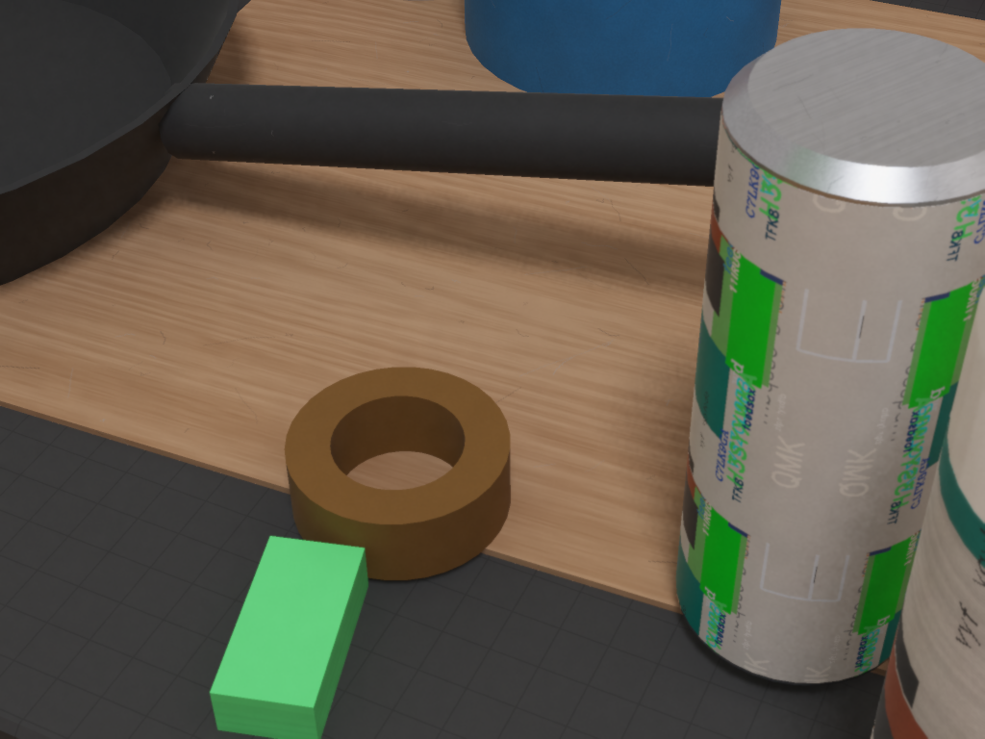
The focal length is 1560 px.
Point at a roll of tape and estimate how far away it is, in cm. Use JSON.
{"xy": [396, 423], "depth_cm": 38.9}
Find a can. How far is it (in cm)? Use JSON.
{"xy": [829, 344], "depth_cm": 27.2}
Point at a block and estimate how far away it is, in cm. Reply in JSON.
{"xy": [290, 640], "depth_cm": 33.6}
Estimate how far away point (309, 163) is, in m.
0.431
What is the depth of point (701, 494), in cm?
32.0
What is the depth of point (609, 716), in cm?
33.6
